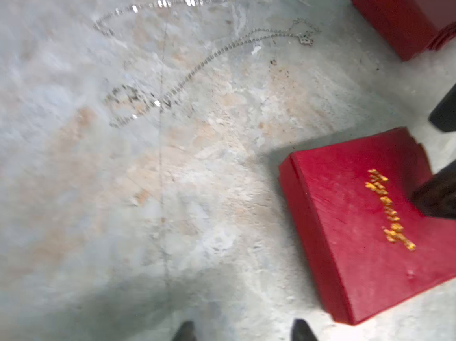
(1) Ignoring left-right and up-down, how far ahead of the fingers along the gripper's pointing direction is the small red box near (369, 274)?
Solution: roughly 0.035 meters
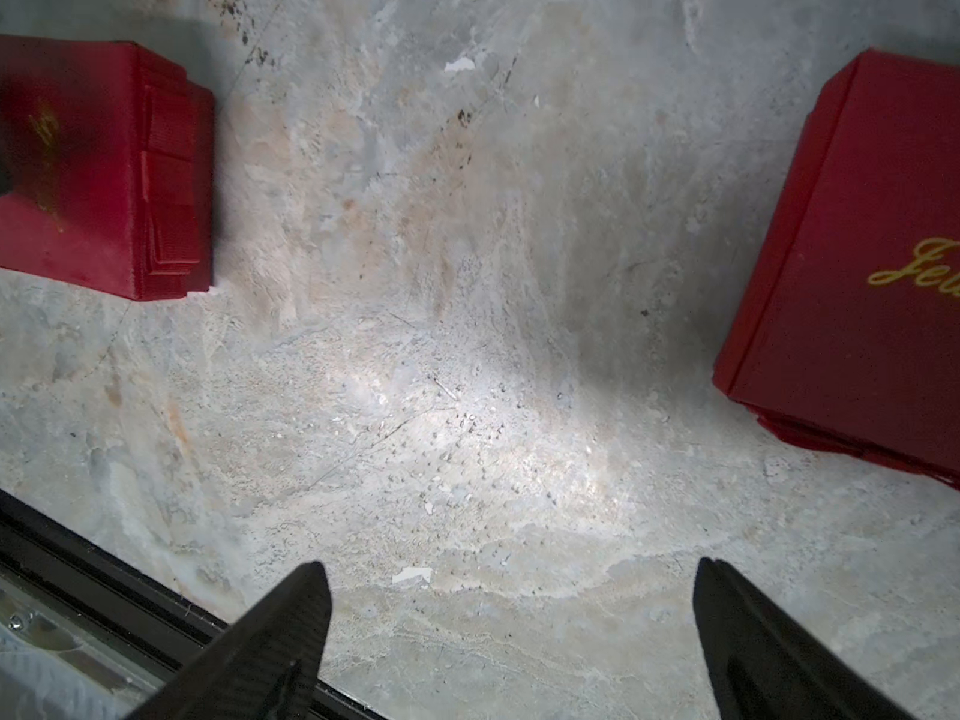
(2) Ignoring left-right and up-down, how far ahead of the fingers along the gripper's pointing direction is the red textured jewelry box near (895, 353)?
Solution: roughly 0.030 meters
